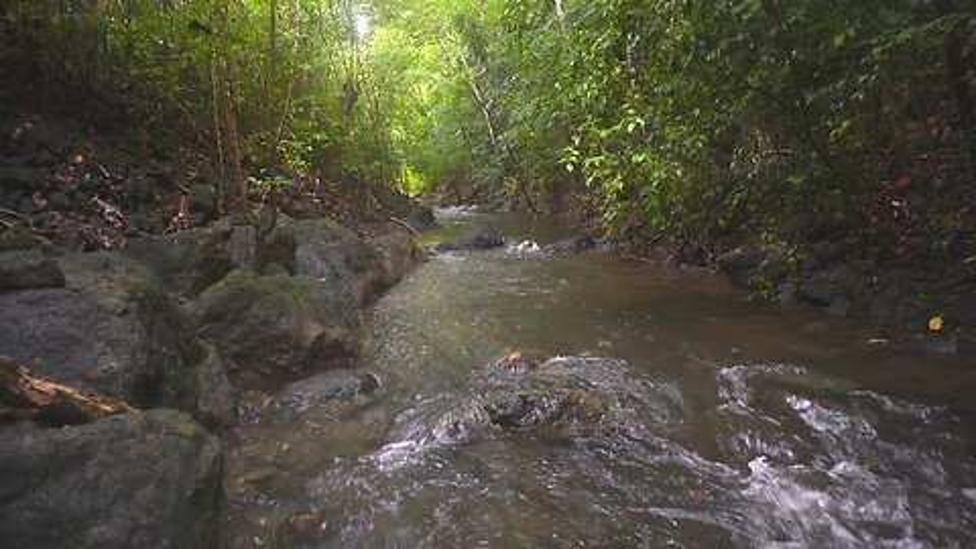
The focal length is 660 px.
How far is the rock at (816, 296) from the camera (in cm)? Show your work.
Edge pixels: (796, 289), (832, 299)
Physical size ≈ 39.5 cm
Apparent size = √((832 - 796)² + (299 - 289)²) = 37 px
Distance from the camera = focal length × physical size / apparent size = 660 × 39.5 / 37 = 704.6 cm
